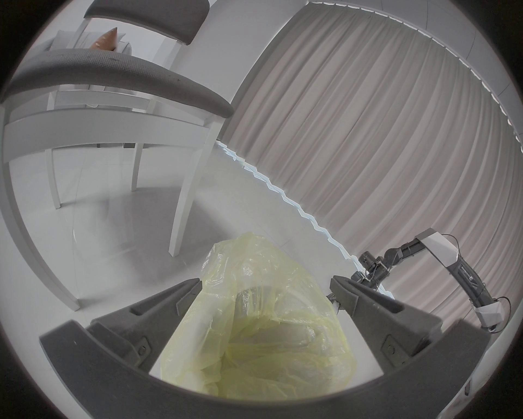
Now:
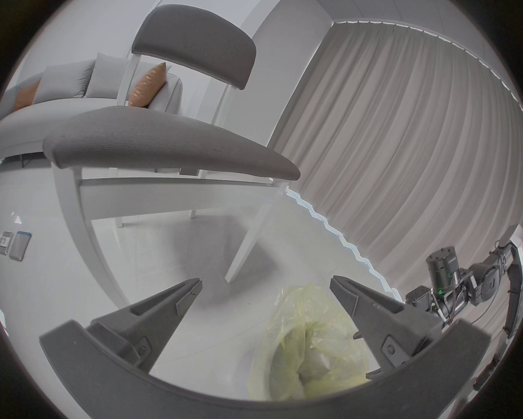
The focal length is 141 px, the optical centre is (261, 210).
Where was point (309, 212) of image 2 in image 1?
[266, 185]
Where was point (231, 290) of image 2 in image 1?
[177, 265]
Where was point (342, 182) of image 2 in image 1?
[299, 153]
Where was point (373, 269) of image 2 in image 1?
[331, 238]
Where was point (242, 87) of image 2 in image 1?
[188, 42]
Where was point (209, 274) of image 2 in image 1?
[152, 248]
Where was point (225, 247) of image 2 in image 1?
[170, 219]
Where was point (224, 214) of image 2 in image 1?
[171, 186]
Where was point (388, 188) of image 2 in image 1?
[345, 160]
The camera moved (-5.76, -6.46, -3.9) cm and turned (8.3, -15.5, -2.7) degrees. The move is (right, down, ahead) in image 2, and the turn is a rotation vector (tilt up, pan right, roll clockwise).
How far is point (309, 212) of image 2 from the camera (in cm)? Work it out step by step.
Match in image 1: (266, 185)
Lens distortion: small
Corrected for the turn = (266, 185) rotated by (-8.3, 15.5, 2.7) degrees = (306, 206)
Shift in y = 206 − 212 = -6 px, too small to triangulate
Estimated depth ≈ 147.5 cm
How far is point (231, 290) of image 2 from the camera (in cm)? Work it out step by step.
Match in image 1: (177, 265)
Lens distortion: too large to triangulate
Estimated depth ≈ 45.4 cm
